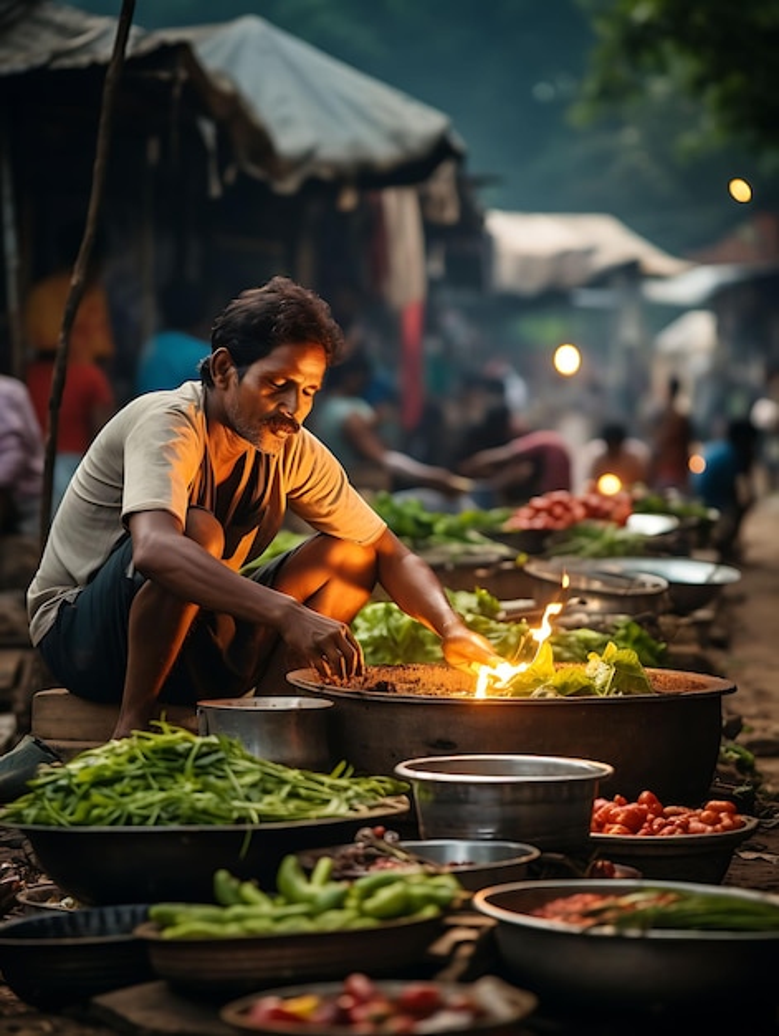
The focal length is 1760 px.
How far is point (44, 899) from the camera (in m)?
4.699
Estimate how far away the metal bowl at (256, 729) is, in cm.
481.2
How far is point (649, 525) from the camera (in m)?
11.805
